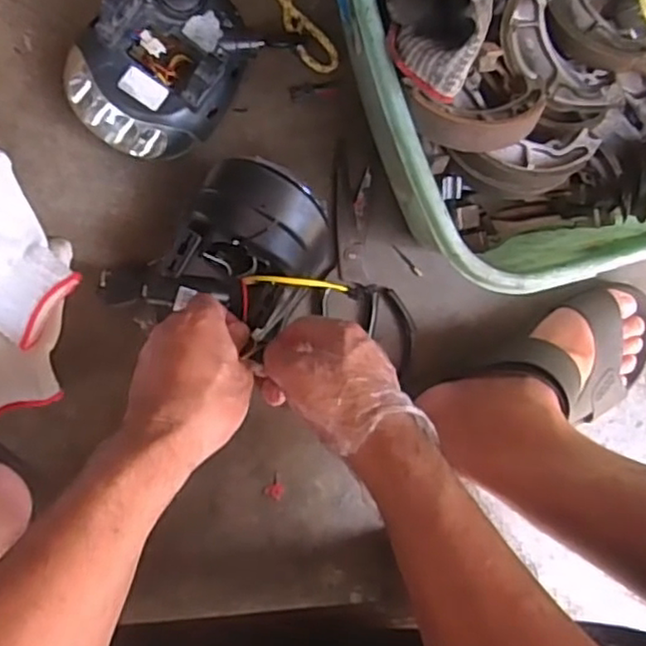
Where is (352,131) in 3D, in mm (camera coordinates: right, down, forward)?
(26, -170, 561)

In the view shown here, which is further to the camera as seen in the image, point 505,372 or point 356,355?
point 505,372

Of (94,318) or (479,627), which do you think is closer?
(479,627)

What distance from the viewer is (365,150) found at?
0.564 metres

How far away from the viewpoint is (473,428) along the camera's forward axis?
0.500 metres

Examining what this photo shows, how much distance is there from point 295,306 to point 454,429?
0.545ft

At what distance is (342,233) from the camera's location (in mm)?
564

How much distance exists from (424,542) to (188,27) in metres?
0.396

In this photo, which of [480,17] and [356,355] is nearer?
[480,17]

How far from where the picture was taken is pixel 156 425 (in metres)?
0.365

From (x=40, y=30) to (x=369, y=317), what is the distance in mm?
364

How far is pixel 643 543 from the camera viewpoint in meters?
0.378

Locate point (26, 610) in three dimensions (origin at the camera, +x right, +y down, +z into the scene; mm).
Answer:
(-118, 113, 277)

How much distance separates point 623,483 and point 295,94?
390 millimetres

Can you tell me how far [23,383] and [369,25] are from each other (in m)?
0.371

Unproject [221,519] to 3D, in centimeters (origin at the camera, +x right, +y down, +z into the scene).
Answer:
(-8.6, 16.5, 57.9)

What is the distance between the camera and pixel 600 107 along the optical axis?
1.505 feet

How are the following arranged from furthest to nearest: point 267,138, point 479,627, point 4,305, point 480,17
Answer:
point 267,138, point 4,305, point 480,17, point 479,627

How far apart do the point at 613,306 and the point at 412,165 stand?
27.6 cm

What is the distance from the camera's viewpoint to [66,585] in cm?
29.1

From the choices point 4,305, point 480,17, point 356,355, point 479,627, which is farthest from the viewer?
point 4,305

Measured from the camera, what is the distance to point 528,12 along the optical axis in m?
0.421

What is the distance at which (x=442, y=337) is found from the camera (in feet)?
1.947
